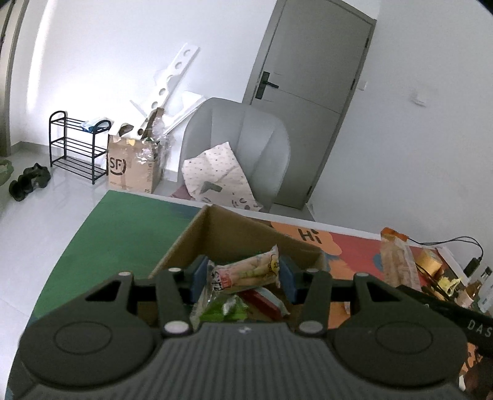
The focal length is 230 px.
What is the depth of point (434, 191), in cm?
84.2
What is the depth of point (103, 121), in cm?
141.6
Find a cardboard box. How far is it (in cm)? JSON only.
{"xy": [132, 160], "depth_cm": 152.3}
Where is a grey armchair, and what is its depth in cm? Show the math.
Location: (257, 138)
Edges: (184, 135), (287, 166)
Apparent span = sqrt((287 - 184)^2 + (166 - 135)^2) = 108 px
Physical span: about 46.0 cm
Depth = focal length * physical span / apparent span = 230 * 46.0 / 108 = 98.0 cm
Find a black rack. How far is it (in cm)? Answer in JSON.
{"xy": [84, 168], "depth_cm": 168.6}
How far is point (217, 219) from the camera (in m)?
0.280
